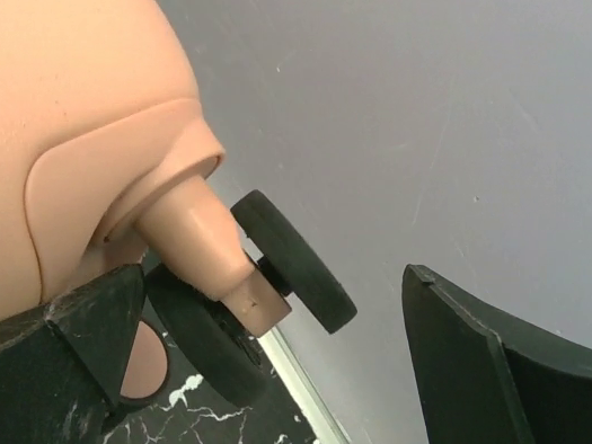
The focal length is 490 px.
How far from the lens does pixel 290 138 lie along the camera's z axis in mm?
343

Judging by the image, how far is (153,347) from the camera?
27.3 cm

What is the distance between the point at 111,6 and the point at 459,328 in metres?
0.110

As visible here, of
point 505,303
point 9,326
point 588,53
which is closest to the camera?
point 9,326

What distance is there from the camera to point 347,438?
1.268 ft

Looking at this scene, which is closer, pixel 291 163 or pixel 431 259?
pixel 431 259

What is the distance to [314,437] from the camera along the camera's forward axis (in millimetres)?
366

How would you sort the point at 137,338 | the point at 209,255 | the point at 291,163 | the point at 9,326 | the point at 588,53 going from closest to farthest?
the point at 9,326 → the point at 209,255 → the point at 588,53 → the point at 137,338 → the point at 291,163

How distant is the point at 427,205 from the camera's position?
0.979 ft

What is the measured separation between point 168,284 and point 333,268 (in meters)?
0.232

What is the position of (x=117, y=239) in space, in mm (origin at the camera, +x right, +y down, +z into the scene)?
(-46, 4, 126)

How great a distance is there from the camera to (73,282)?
117 mm

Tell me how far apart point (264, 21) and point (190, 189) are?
234mm

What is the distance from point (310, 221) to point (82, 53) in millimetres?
257

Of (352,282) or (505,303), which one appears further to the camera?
(352,282)

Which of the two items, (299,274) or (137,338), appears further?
(137,338)

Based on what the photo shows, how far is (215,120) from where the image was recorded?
0.376 meters

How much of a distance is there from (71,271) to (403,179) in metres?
0.228

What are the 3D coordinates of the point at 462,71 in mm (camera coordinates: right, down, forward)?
(90, -81, 261)

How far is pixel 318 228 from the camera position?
1.159 feet

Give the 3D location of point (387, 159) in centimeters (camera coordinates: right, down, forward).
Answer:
(5.7, -3.9, 30.4)

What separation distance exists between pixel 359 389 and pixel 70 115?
0.330 meters

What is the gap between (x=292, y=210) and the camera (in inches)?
14.25
